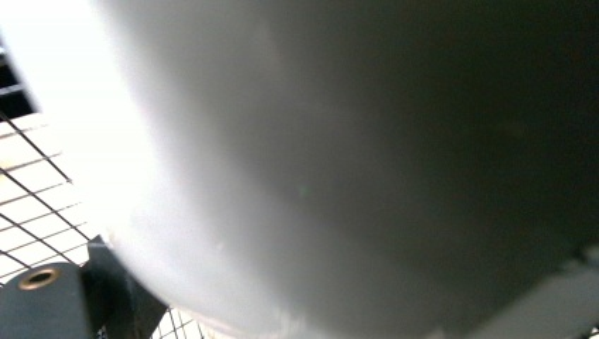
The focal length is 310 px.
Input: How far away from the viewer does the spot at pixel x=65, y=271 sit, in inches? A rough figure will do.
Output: 3 inches
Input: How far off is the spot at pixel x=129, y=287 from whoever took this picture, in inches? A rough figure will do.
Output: 3 inches
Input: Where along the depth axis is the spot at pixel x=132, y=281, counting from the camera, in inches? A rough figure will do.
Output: 3 inches
